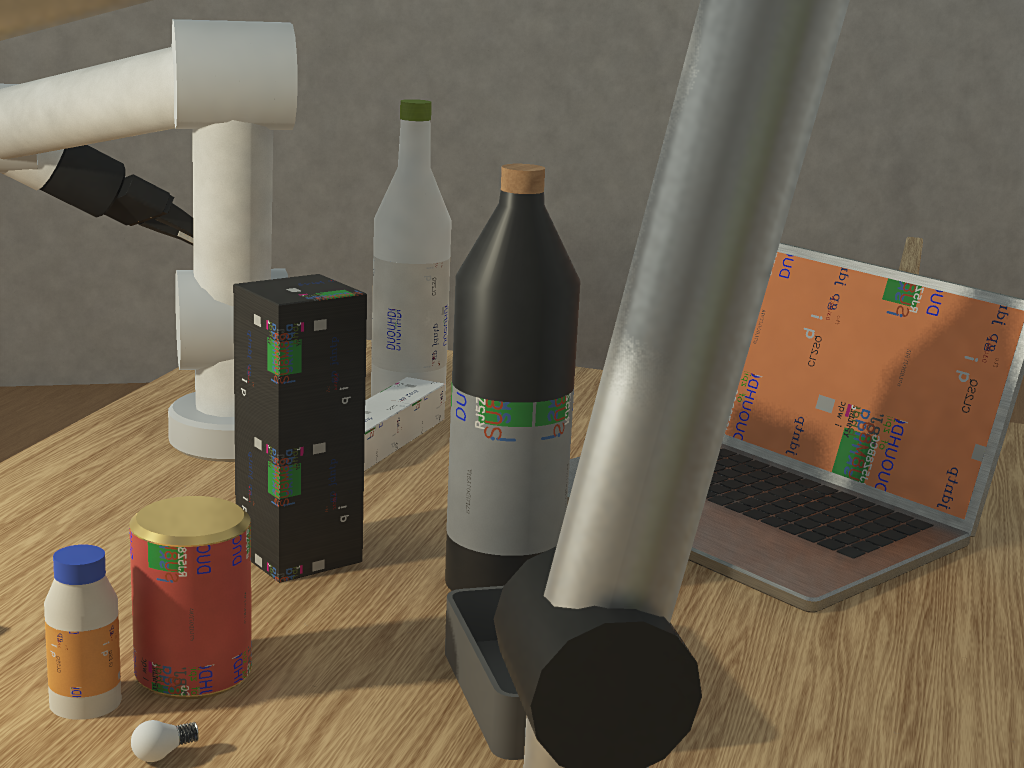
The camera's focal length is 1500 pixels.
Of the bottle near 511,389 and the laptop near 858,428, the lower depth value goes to the bottle.
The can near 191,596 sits 914 millimetres from the camera.
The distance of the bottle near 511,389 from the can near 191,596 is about 262 millimetres.
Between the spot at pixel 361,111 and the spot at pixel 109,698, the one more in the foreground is the spot at pixel 109,698.
